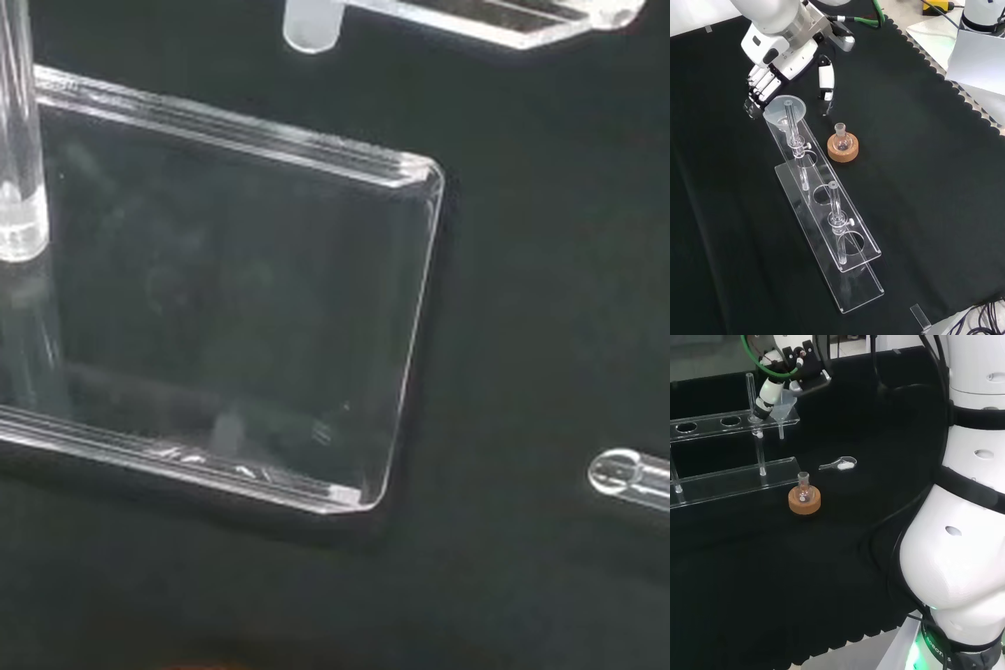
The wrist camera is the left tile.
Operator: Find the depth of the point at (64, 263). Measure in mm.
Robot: 346 millimeters
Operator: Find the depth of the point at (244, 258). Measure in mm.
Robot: 353 millimeters
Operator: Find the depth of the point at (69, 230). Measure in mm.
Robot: 350 millimeters
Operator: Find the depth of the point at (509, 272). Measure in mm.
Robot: 363 millimeters
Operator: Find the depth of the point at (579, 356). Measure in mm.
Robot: 356 millimeters
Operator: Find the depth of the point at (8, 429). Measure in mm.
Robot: 327 millimeters
